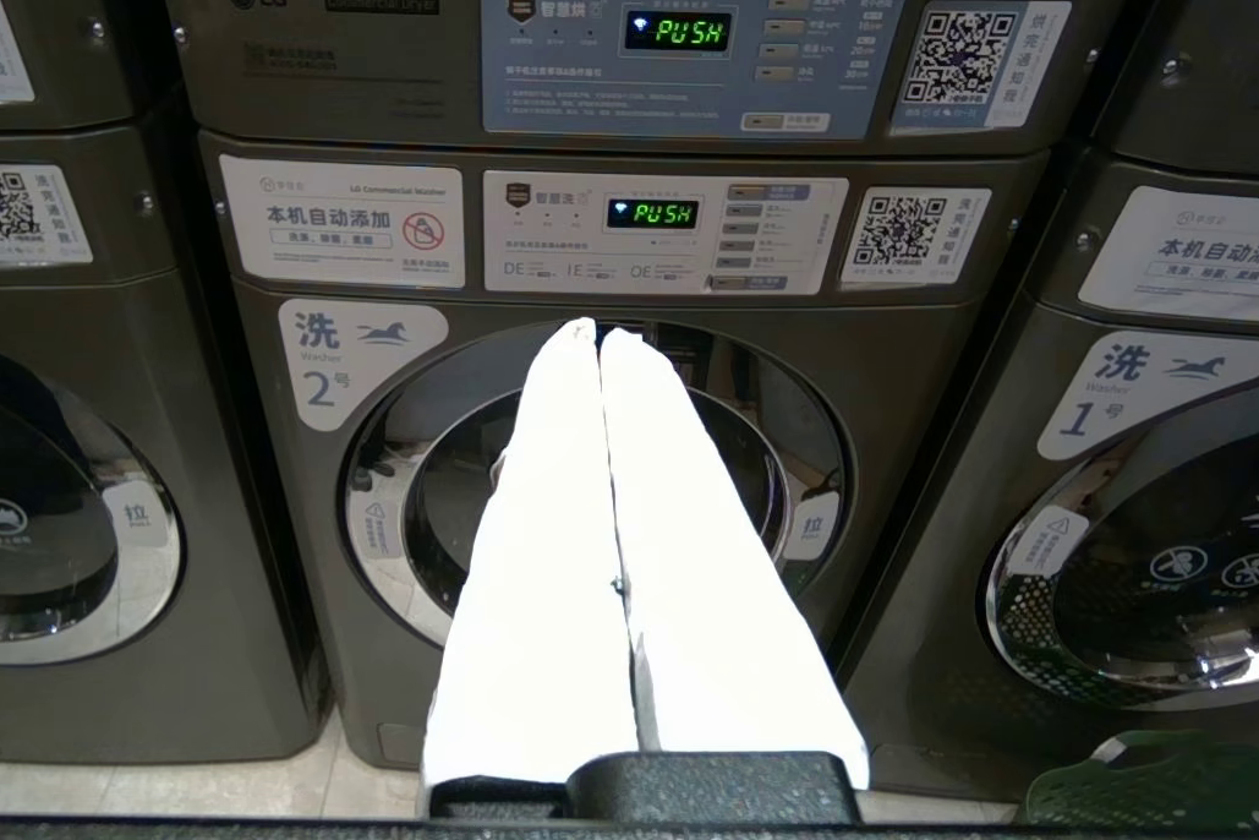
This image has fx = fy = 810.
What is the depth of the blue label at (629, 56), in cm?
56.0
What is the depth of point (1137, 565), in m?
0.86
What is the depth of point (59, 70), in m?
0.58
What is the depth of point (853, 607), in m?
1.05
